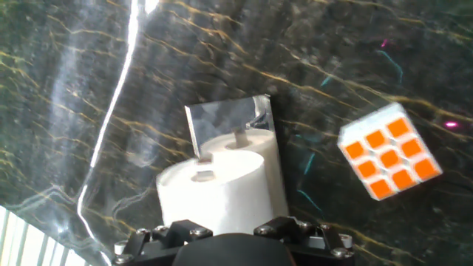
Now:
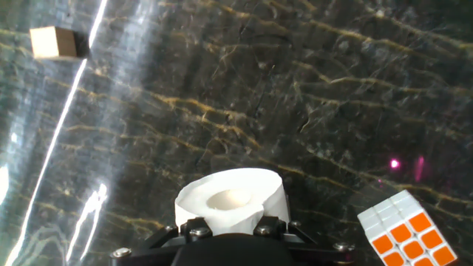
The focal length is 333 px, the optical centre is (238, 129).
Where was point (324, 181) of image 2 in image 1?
[308, 91]
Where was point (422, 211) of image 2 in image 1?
[402, 116]
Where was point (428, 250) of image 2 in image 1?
[407, 159]
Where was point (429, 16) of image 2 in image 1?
out of view
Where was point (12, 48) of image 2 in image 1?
out of view
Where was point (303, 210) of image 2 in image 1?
[285, 122]
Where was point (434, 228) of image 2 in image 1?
[414, 135]
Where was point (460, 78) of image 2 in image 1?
out of view
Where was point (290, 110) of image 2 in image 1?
[274, 11]
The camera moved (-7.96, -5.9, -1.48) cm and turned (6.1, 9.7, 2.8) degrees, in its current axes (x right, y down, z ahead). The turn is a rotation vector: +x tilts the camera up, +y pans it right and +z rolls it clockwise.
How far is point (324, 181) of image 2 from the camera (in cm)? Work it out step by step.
Match in image 1: (308, 91)
Lens distortion: small
Without the rotation = (308, 91) rotated by (-6.1, -9.7, -2.8) degrees = (249, 125)
Parallax in x = 249 - 324 = -75 px
Pixels from centre = 249 - 238 = 11 px
Depth = (focal length × move right - pixels from centre × move ahead) / parallax = (333 × (-7.96) - 11 × (-1.48)) / (-75) = (-2650.68 - (-16.28)) / (-75) = -2634.4 / (-75) = 35.1 cm
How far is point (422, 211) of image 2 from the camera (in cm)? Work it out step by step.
Match in image 1: (402, 116)
Lens distortion: small
Without the rotation = (402, 116) rotated by (-6.1, -9.7, -2.8) degrees = (337, 145)
Parallax in x = 337 - 422 = -85 px
Pixels from centre = 337 - 238 = 99 px
Depth = (focal length × move right - pixels from centre × move ahead) / parallax = (333 × (-7.96) - 99 × (-1.48)) / (-85) = (-2650.68 - (-146.52)) / (-85) = -2504.16 / (-85) = 29.5 cm
